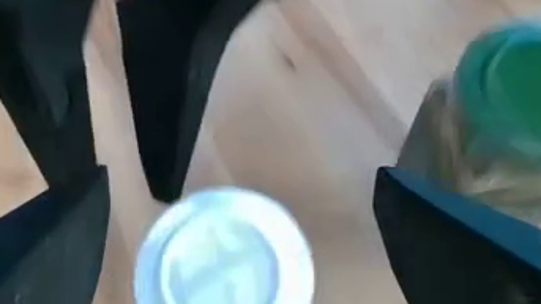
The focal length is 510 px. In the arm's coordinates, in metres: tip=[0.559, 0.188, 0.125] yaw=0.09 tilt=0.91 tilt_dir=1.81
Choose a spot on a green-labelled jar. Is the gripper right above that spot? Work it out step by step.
Green-labelled jar: at (526, 122)
Going straight down, the gripper lands at: (256, 222)
Gap right in the image ≈ 0.071 m
Gap up in the image ≈ 0.023 m
Image right, in the arm's axes = (cos(yaw), sin(yaw)) = (cos(0.09), sin(0.09)) = (0.996, 0.090)
Image up, in the arm's axes = (-sin(yaw), cos(yaw)) = (-0.090, 0.996)
Move = gap right × image right + gap up × image up = 0.071 × (0.996, 0.090) + 0.023 × (-0.090, 0.996) = (0.069, 0.029) m
Target = tip + move = (0.559, 0.188) + (0.069, 0.029) = (0.628, 0.217) m
Distance to move = √(0.069² + 0.029²) = 0.075 m
Lined up (within 0.02 m)? 0.075 ≥ 0.02, so no
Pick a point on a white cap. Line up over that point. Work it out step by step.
White cap: at (224, 265)
Going straight down, the gripper lands at: (256, 222)
Gap right in the image ≈ -0.008 m
Gap up in the image ≈ -0.010 m
Image right, in the arm's axes = (cos(yaw), sin(yaw)) = (cos(0.09), sin(0.09)) = (0.996, 0.090)
Image up, in the arm's axes = (-sin(yaw), cos(yaw)) = (-0.090, 0.996)
Move = gap right × image right + gap up × image up = -0.008 × (0.996, 0.090) + (-0.010) × (-0.090, 0.996) = (-0.007, -0.011) m
Target = tip + move = (0.559, 0.188) + (-0.007, -0.011) = (0.552, 0.177) m
Distance to move = √((-0.007)² + (-0.011)²) = 0.013 m
Already lined up (within 0.02 m)? 0.013 < 0.02, so yes
